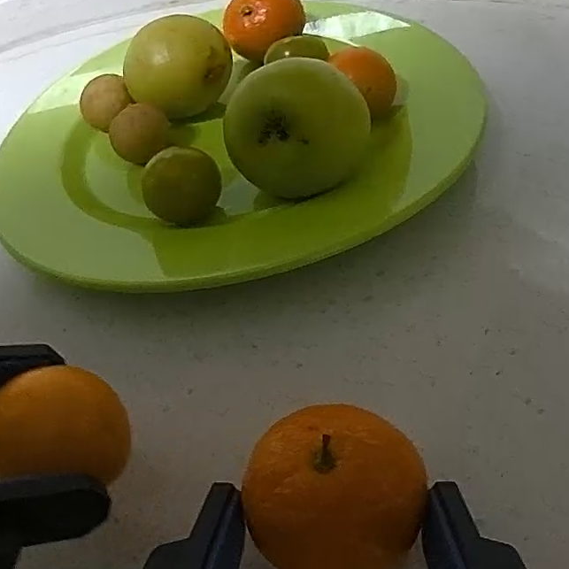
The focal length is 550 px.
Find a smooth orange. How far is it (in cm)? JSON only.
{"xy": [332, 485], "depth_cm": 10.3}
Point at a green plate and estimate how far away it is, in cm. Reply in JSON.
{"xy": [66, 210], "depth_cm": 19.2}
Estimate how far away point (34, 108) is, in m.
0.23
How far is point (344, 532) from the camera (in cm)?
10.2
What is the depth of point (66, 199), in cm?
19.8
